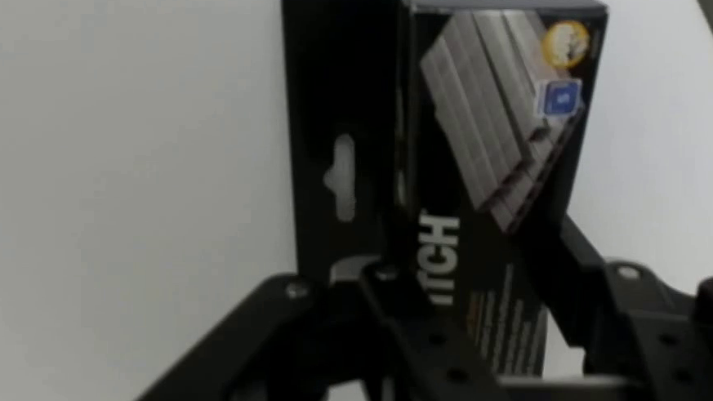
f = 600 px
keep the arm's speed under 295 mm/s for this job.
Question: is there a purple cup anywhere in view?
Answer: no, there's no purple cup in view.

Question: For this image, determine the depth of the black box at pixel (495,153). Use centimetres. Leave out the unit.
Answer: 13.6

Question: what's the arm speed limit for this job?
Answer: the arm speed limit is 295 mm/s.

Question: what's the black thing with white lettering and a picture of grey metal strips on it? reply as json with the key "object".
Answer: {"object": "box"}

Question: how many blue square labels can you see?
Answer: there's one blue square label.

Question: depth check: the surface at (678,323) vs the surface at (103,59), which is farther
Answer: surface at (103,59)

